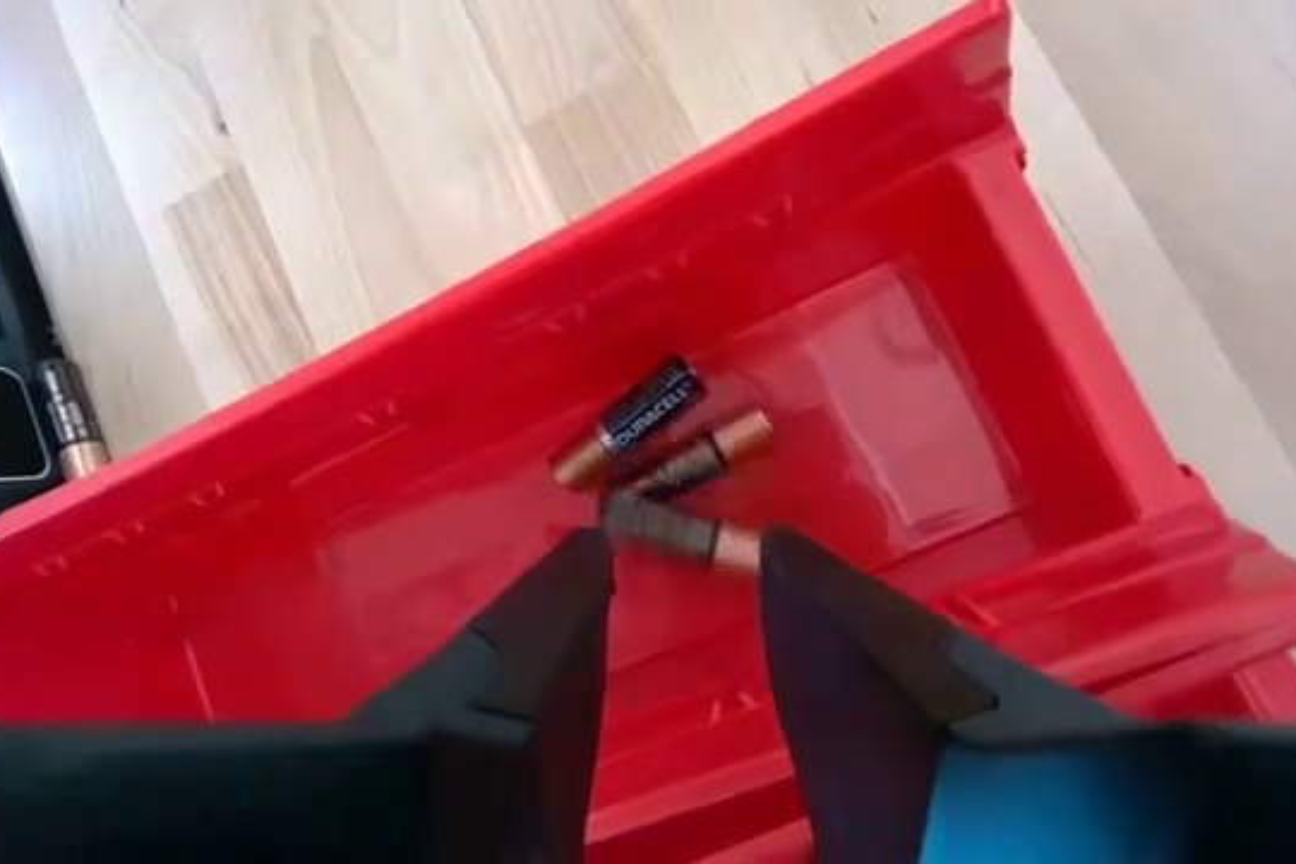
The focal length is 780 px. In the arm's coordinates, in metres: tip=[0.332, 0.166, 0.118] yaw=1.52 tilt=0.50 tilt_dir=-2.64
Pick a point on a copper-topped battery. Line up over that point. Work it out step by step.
Copper-topped battery: pixel (706, 454)
Spot straight below the gripper: (769, 522)
Gap right in the picture ~ -0.017 m
Gap up in the picture ~ 0.019 m
Picture right, in the arm's axes = (cos(yaw), sin(yaw)) = (cos(1.52), sin(1.52)) = (0.051, 0.999)
Picture up, in the arm's axes = (-sin(yaw), cos(yaw)) = (-0.999, 0.051)
Move = gap right * picture right + gap up * picture up = -0.017 * (0.051, 0.999) + 0.019 * (-0.999, 0.051) = (-0.020, -0.016) m
Goal = tip + move = (0.332, 0.166) + (-0.020, -0.016) = (0.312, 0.150) m
Length of the move = sqrt((-0.020)**2 + (-0.016)**2) = 0.026 m
Already lined up (within 0.02 m)? 0.026 >= 0.02, so no
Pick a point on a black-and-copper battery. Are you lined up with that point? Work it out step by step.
Black-and-copper battery: pixel (670, 392)
Spot straight below the gripper: (769, 522)
Gap right in the picture ~ -0.026 m
Gap up in the picture ~ 0.037 m
Picture right, in the arm's axes = (cos(yaw), sin(yaw)) = (cos(1.52), sin(1.52)) = (0.051, 0.999)
Picture up, in the arm's axes = (-sin(yaw), cos(yaw)) = (-0.999, 0.051)
Move = gap right * picture right + gap up * picture up = -0.026 * (0.051, 0.999) + 0.037 * (-0.999, 0.051) = (-0.038, -0.024) m
Goal = tip + move = (0.332, 0.166) + (-0.038, -0.024) = (0.294, 0.142) m
Length of the move = sqrt((-0.038)**2 + (-0.024)**2) = 0.045 m
Lined up (within 0.02 m)? 0.045 >= 0.02, so no
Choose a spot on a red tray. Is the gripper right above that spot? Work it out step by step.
Red tray: pixel (226, 584)
Spot straight below the gripper: (769, 522)
Gap right in the picture ~ -0.175 m
Gap up in the picture ~ -0.023 m
Picture right, in the arm's axes = (cos(yaw), sin(yaw)) = (cos(1.52), sin(1.52)) = (0.051, 0.999)
Picture up, in the arm's axes = (-sin(yaw), cos(yaw)) = (-0.999, 0.051)
Move = gap right * picture right + gap up * picture up = -0.175 * (0.051, 0.999) + (-0.023) * (-0.999, 0.051) = (0.014, -0.176) m
Goal = tip + move = (0.332, 0.166) + (0.014, -0.176) = (0.346, -0.010) m
Length of the move = sqrt(0.014**2 + (-0.176)**2) = 0.177 m
Lined up (within 0.02 m)? 0.177 >= 0.02, so no
